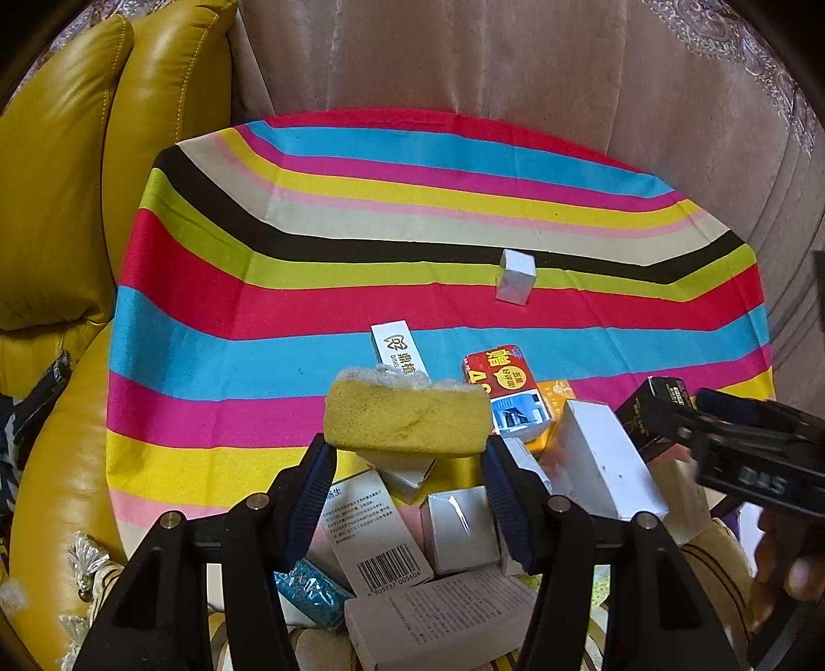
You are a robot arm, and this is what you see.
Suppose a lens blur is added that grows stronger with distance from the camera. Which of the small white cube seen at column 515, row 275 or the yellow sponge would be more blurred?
the small white cube
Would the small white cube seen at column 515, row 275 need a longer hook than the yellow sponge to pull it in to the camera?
yes
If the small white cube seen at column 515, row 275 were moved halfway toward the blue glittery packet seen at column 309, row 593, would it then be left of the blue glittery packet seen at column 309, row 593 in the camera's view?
no
